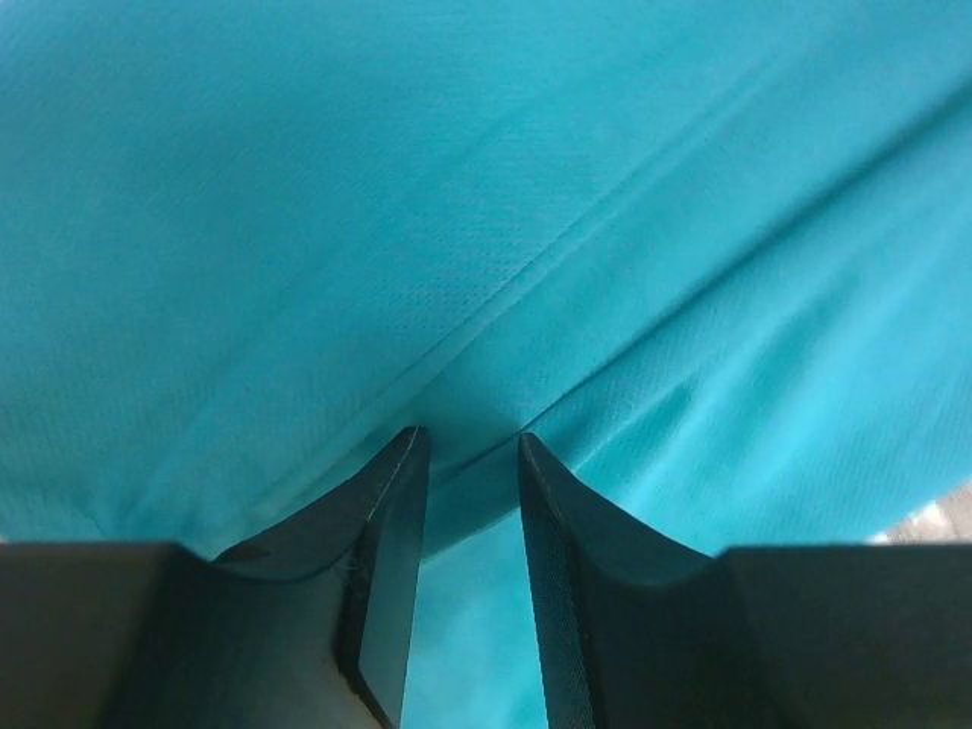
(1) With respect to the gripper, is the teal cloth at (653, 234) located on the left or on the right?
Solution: Right.
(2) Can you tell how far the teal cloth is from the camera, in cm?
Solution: 13.3 centimeters.
